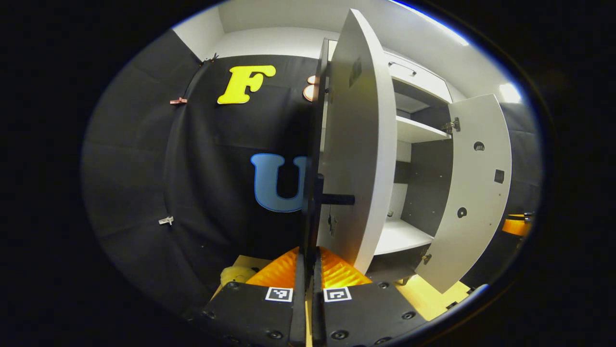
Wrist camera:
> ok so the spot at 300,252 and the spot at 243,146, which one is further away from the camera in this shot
the spot at 243,146
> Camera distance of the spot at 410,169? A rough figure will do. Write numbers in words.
twenty-six inches
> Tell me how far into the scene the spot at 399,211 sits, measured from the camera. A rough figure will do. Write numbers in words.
twenty-seven inches
